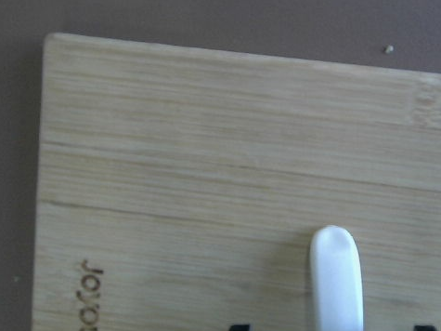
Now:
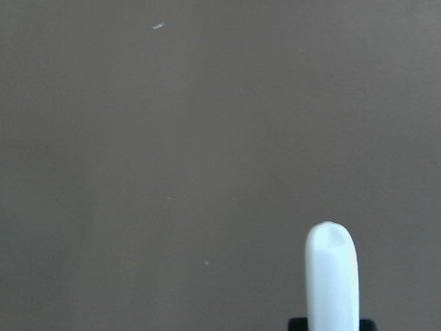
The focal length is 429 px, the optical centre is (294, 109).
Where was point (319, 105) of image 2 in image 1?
out of view
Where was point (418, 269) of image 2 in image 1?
out of view
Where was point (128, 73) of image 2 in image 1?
out of view
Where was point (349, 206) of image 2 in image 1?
out of view
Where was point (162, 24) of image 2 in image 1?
out of view
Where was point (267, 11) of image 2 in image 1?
out of view
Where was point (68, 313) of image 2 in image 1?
out of view
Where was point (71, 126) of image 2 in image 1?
out of view
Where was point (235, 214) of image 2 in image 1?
out of view
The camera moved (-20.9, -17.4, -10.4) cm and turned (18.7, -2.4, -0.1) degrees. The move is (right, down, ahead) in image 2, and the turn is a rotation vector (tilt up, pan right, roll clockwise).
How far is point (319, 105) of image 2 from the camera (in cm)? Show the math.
Match in image 1: out of view, so can't triangulate
Estimated depth ≈ 34.0 cm
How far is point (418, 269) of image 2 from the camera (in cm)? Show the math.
Match in image 1: out of view, so can't triangulate
Estimated depth ≈ 30.7 cm
